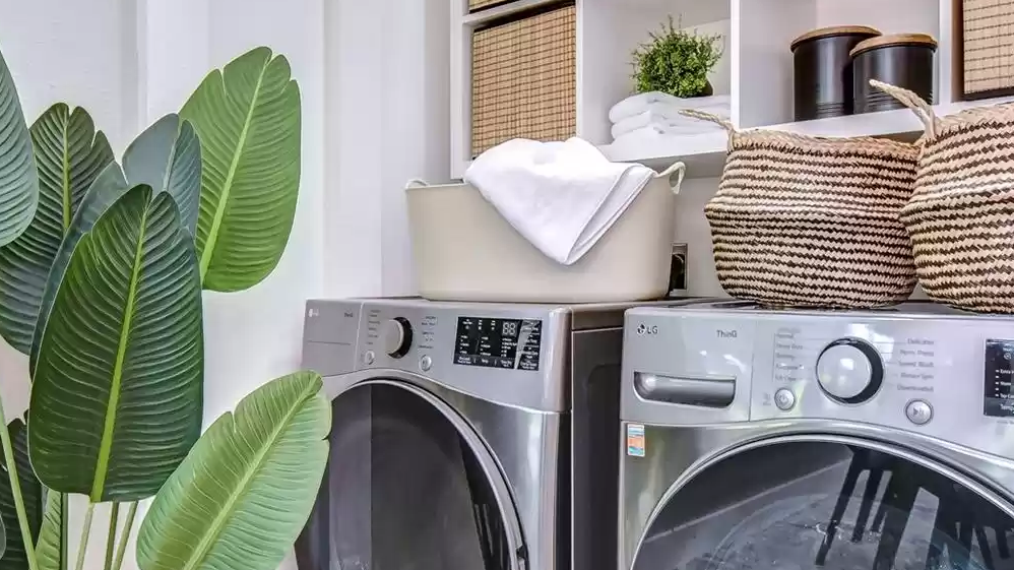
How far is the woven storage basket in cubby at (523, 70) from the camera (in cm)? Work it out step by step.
Edges: (574, 5), (472, 155)
Physical span ≈ 41.3 cm
Span in the image = √((574 - 472)² + (155 - 5)²) = 181 px
Focal length ≈ 880 px
Depth = focal length · physical span / span in the image = 880 · 41.3 / 181 = 200.8 cm
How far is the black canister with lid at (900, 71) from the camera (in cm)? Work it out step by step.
Edges: (851, 72), (933, 72)
Physical span ≈ 13.7 cm
Span in the image = 933 - 851 = 82 px
Depth = focal length · physical span / span in the image = 880 · 13.7 / 82 = 147.0 cm
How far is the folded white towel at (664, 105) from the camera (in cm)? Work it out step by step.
Edges: (610, 108), (729, 103)
Physical span ≈ 24.7 cm
Span in the image = √((729 - 610)² + (108 - 103)²) = 119 px
Depth = focal length · physical span / span in the image = 880 · 24.7 / 119 = 182.7 cm
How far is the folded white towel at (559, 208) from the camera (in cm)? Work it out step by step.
Edges: (485, 151), (596, 244)
Physical span ≈ 24.8 cm
Span in the image = √((596 - 485)² + (244 - 151)²) = 145 px
Depth = focal length · physical span / span in the image = 880 · 24.8 / 145 = 150.5 cm
